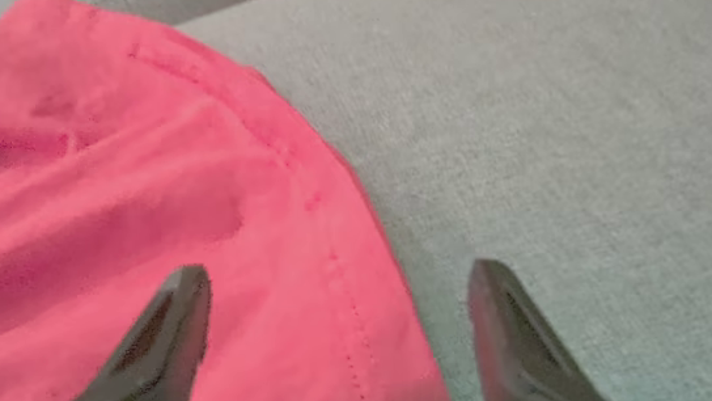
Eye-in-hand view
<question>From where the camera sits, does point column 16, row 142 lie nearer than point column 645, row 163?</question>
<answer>no</answer>
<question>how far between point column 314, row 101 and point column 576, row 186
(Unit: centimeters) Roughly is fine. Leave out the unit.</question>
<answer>10</answer>
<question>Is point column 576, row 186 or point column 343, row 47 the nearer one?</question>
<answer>point column 576, row 186</answer>
